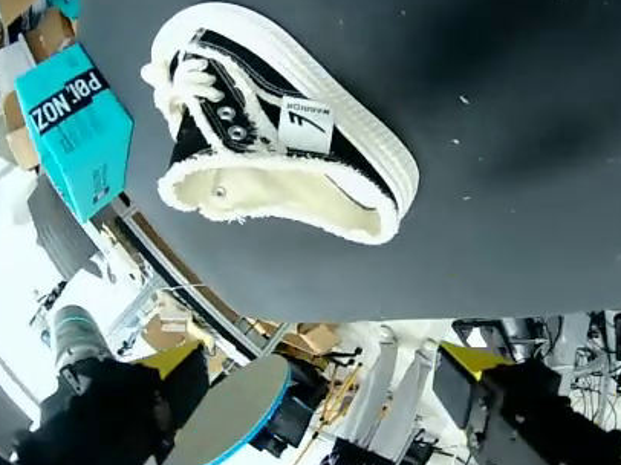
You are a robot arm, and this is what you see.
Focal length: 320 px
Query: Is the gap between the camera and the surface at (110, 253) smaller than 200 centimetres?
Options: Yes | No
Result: Yes
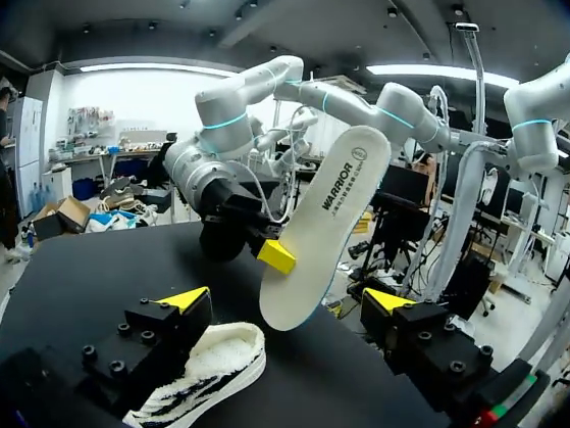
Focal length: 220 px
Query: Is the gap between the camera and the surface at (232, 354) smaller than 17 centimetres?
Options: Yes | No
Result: No
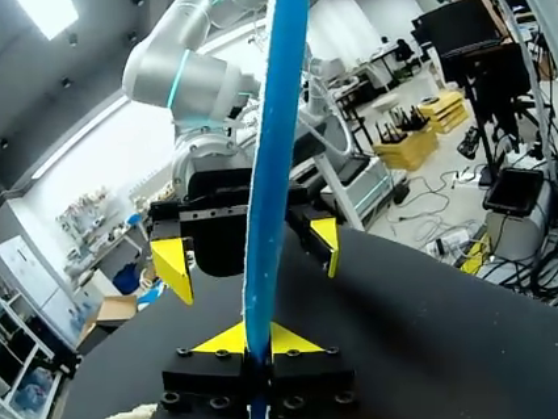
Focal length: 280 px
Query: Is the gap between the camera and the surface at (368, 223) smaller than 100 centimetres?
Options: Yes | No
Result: No
